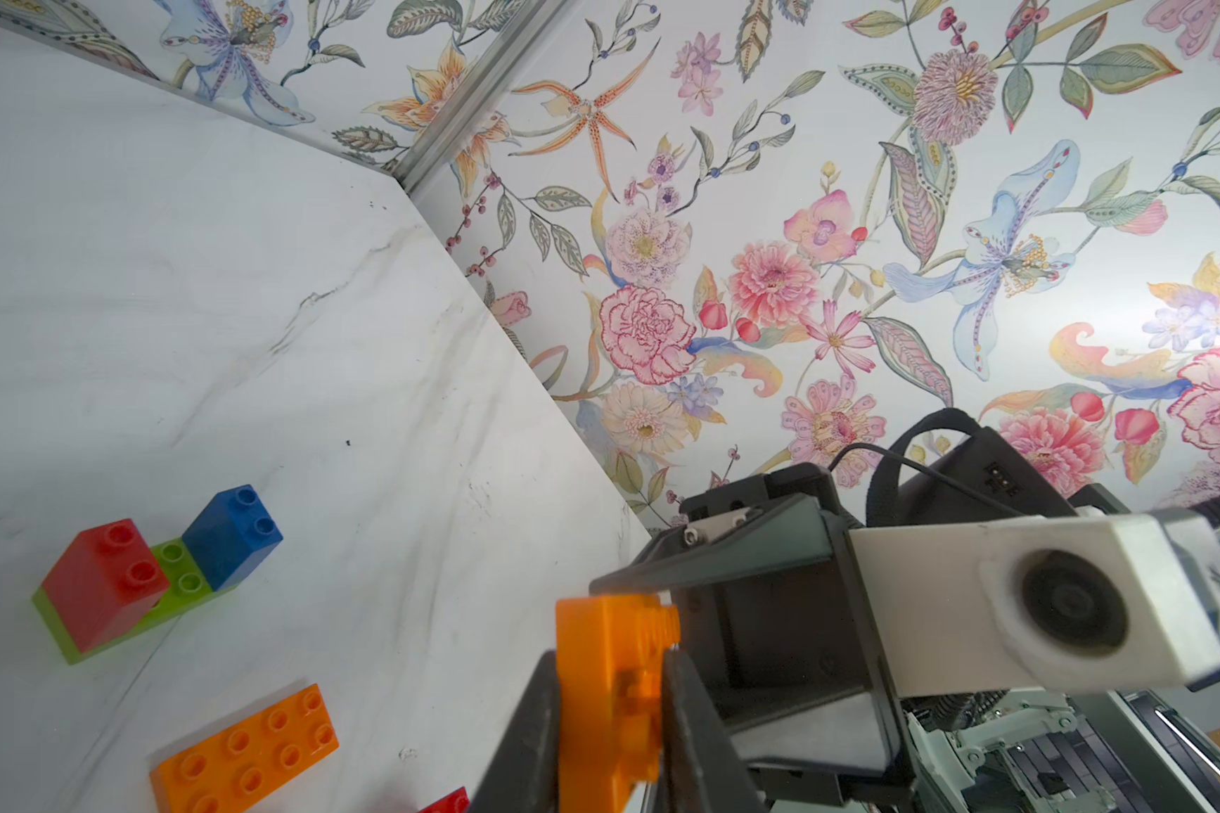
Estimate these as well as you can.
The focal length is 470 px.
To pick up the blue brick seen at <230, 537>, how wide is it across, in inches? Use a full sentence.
The true width of the blue brick seen at <230, 537> is 1.7 in.

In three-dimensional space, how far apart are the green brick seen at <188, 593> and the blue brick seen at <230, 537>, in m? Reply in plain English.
Straight-line distance, the green brick seen at <188, 593> to the blue brick seen at <230, 537>: 0.029 m.

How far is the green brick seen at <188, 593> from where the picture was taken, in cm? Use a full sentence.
The green brick seen at <188, 593> sits 21.8 cm from the camera.

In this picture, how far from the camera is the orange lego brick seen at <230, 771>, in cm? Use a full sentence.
Measured from the camera, the orange lego brick seen at <230, 771> is 19.8 cm away.

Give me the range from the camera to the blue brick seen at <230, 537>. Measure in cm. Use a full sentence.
Relative to the camera, the blue brick seen at <230, 537> sits at a depth of 22.1 cm.

